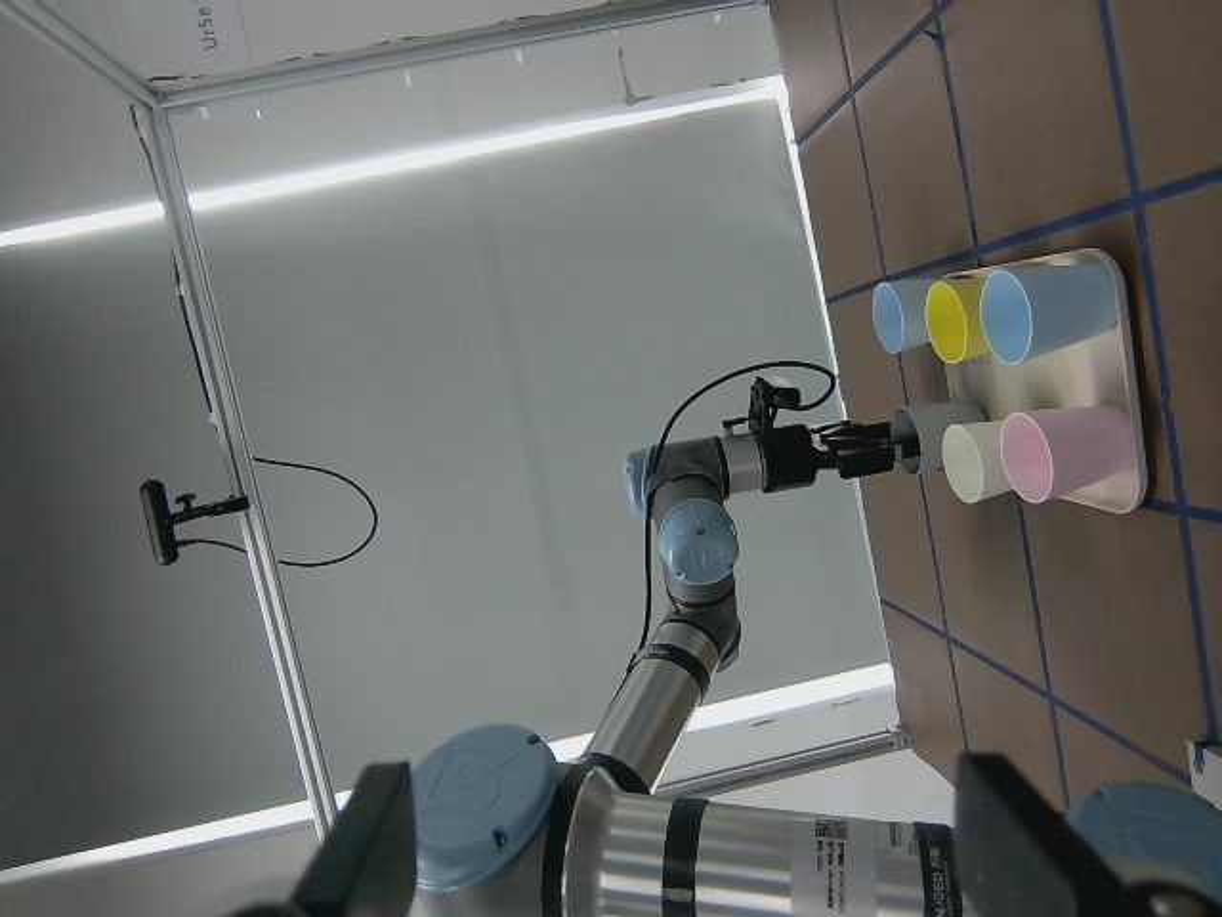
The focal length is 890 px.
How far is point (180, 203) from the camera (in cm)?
127.9
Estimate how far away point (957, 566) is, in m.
1.112
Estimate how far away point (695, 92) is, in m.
1.866
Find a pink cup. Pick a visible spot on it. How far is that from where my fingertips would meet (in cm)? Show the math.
Where the fingertips would meet: pixel (680, 778), depth ≈ 16.0 cm
Pink cup: pixel (1058, 449), depth ≈ 70.1 cm
Ahead = object depth - fingertip depth = 70.1 - 16.0 = 54.1 cm
Right of the fingertips ≈ 33.9 cm
Down from the fingertips ≈ -6.5 cm
Straight-line distance = √(ahead² + right² + down²) = √(54.1² + 33.9² + (-6.5)²) = 64.2 cm
